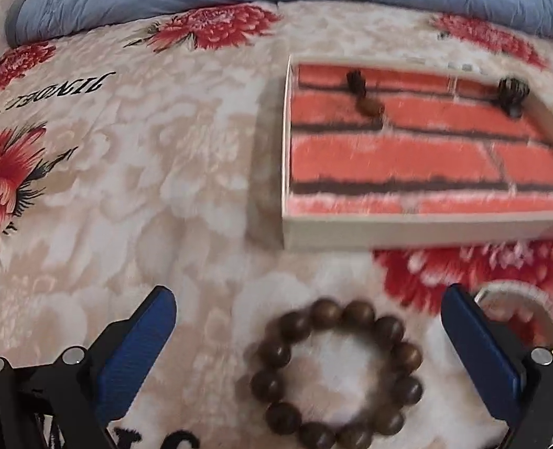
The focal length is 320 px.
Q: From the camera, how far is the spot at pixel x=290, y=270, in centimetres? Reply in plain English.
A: The camera is separated from the spot at pixel x=290, y=270 by 21.1 centimetres.
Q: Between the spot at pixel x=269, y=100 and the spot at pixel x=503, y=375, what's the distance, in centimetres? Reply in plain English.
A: The distance separating the spot at pixel x=269, y=100 and the spot at pixel x=503, y=375 is roughly 32.9 centimetres.
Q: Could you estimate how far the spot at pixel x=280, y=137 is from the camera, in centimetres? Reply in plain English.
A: The spot at pixel x=280, y=137 has a depth from the camera of 29.4 centimetres.
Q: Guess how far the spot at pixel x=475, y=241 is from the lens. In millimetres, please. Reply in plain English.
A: The spot at pixel x=475, y=241 lies at roughly 204 millimetres from the camera.
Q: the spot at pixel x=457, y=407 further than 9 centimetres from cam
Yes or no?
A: Yes.
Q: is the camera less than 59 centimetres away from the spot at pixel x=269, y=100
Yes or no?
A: Yes.
